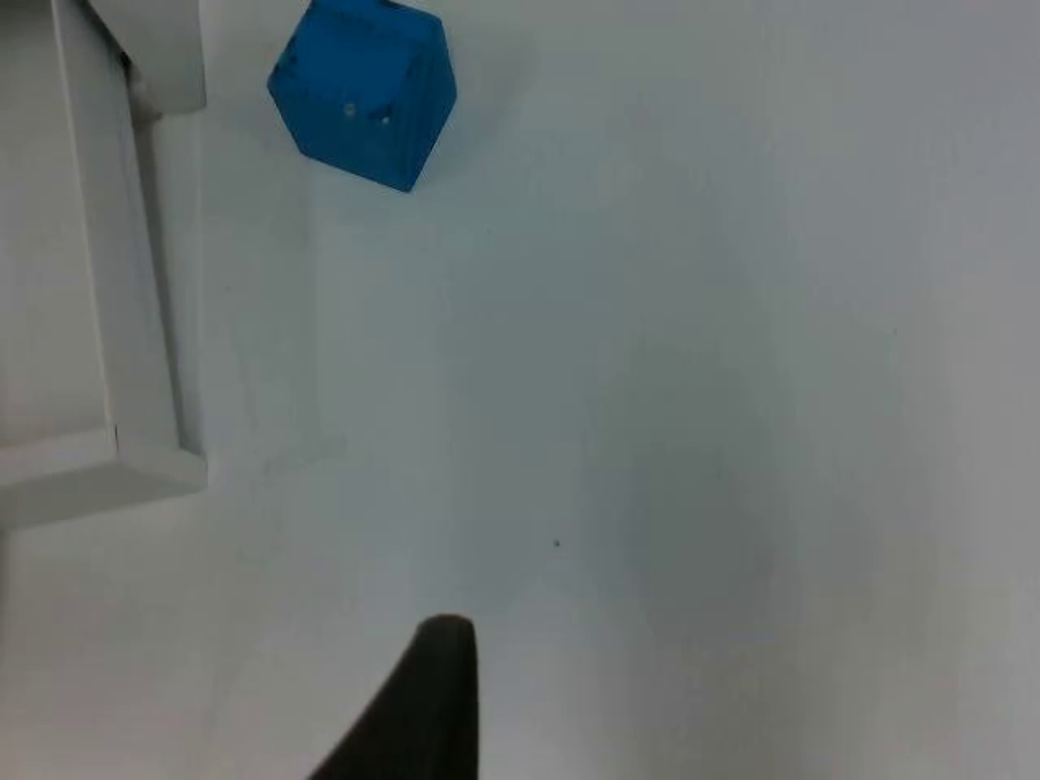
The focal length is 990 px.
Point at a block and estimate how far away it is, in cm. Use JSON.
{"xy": [361, 96], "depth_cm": 35.5}
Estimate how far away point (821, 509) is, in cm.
34.8
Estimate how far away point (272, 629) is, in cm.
34.9
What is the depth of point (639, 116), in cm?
40.1
